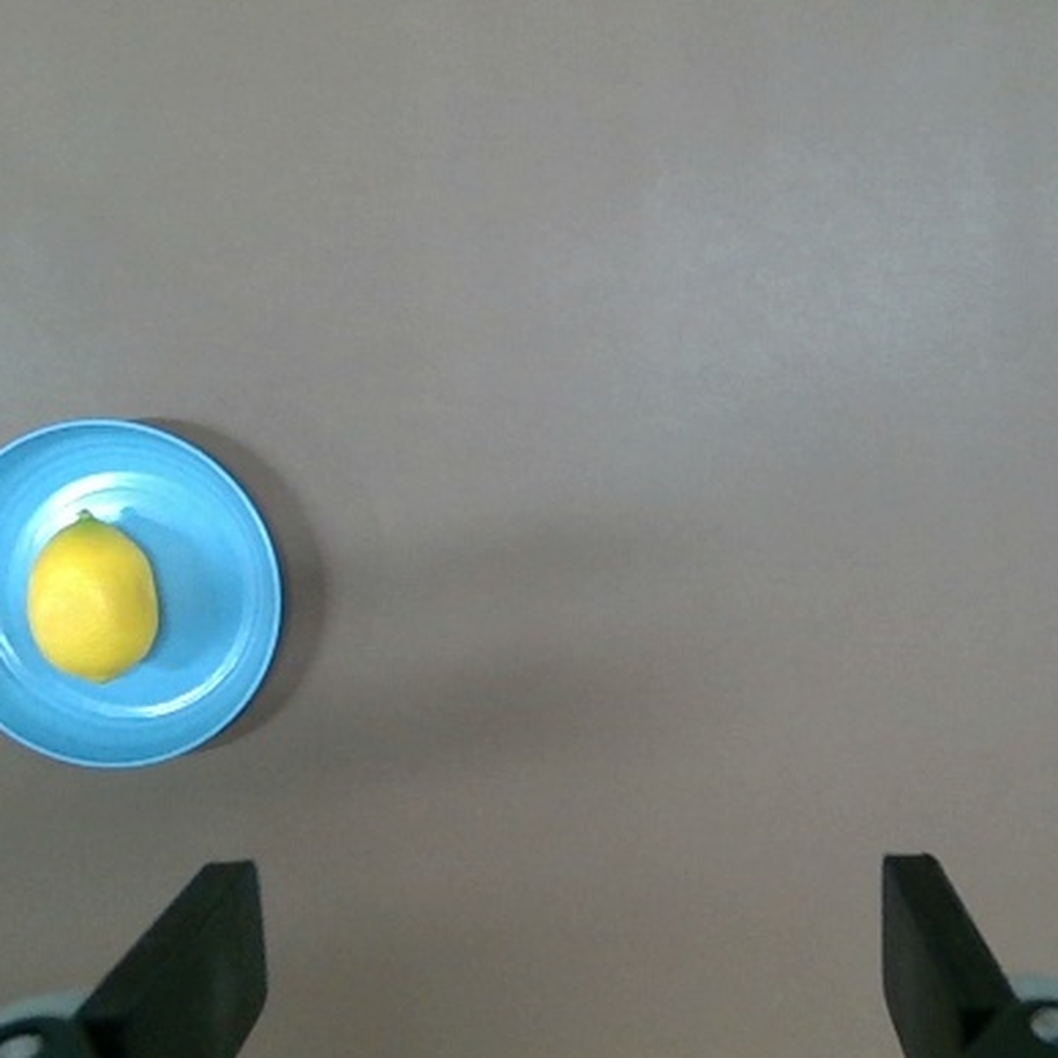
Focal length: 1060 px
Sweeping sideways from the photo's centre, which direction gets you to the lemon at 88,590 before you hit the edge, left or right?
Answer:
Left
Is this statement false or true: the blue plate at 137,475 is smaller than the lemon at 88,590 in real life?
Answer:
False
